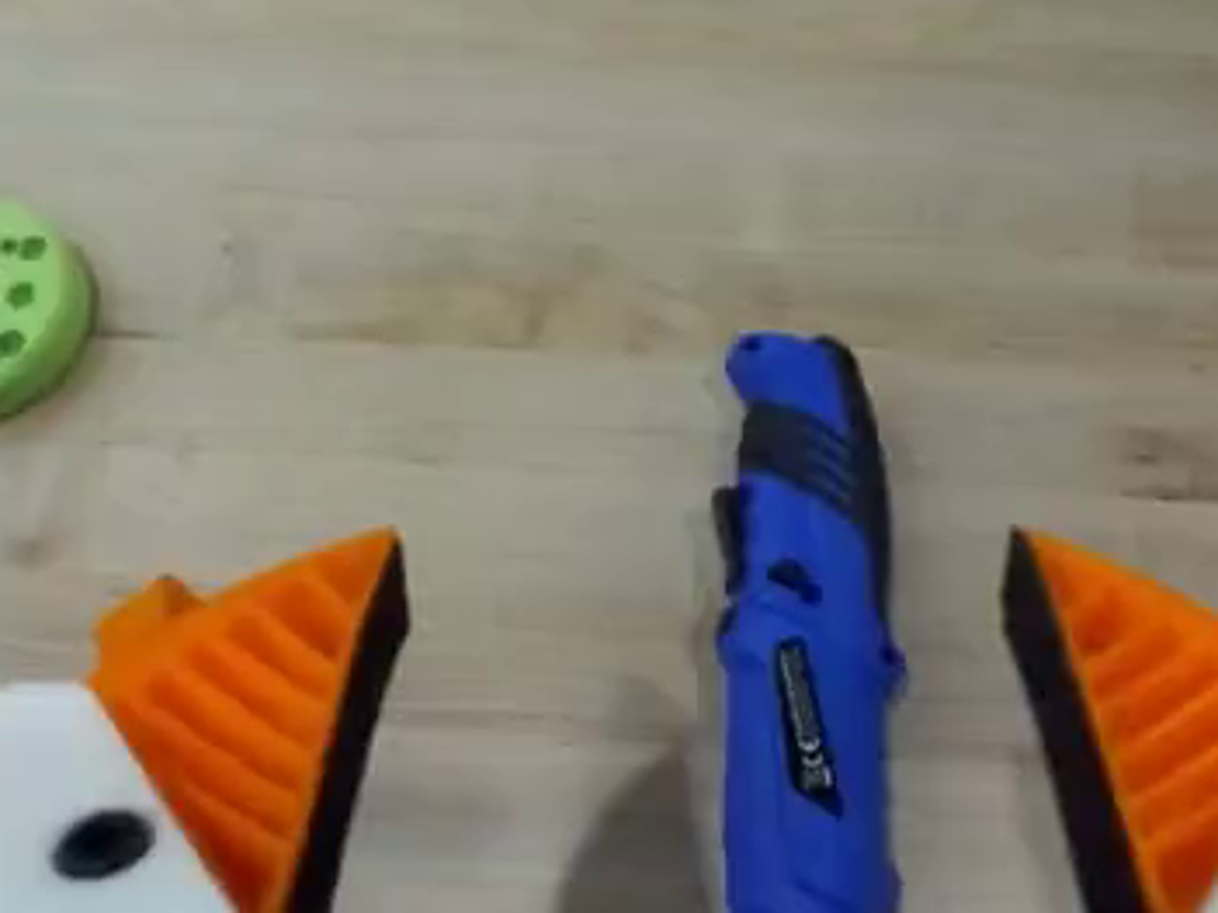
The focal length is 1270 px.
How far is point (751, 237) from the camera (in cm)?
47.1
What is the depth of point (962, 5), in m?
0.51
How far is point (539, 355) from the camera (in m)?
0.45
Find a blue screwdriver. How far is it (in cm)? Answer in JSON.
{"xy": [803, 512], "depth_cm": 38.9}
